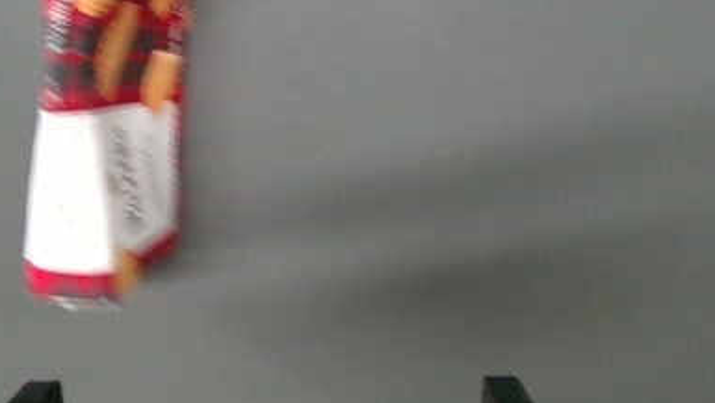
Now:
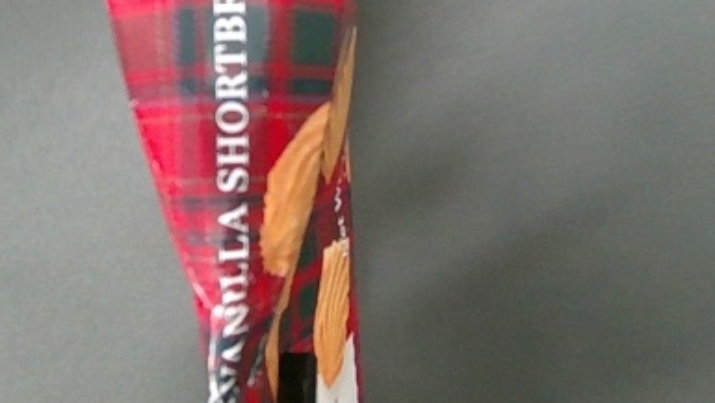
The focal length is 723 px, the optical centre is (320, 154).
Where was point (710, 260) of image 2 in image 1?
[388, 121]
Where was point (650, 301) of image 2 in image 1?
[350, 137]
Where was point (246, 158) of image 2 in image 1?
out of view
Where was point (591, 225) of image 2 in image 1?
[326, 82]
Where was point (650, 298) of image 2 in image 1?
[350, 134]
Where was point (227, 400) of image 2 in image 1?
moved
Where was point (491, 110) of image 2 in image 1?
out of view
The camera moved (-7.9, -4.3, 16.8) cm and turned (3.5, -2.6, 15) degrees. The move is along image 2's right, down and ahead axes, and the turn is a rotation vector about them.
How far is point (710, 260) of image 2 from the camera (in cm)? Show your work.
Same point in image 1: (388, 121)
Lens distortion: small
Corrected for the turn = (388, 121) rotated by (-3.5, 2.6, -15) degrees = (416, 144)
Parallax in x = 416 − 710 = -294 px
Pixels from centre = 416 − 320 = 96 px
Depth = (focal length × move right − pixels from centre × move ahead) / parallax = (723 × (-7.9) − 96 × 16.8) / (-294) = (-5711.7 − 1612.8) / (-294) = -7324.5 / (-294) = 24.9 cm
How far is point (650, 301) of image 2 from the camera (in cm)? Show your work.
Same point in image 1: (350, 137)
Lens distortion: small
Corrected for the turn = (350, 137) rotated by (-3.5, 2.6, -15) degrees = (383, 169)
Parallax in x = 383 − 650 = -267 px
Pixels from centre = 383 − 320 = 63 px
Depth = (focal length × move right − pixels from centre × move ahead) / parallax = (723 × (-7.9) − 63 × 16.8) / (-267) = (-5711.7 − 1058.4) / (-267) = -6770.1 / (-267) = 25.4 cm
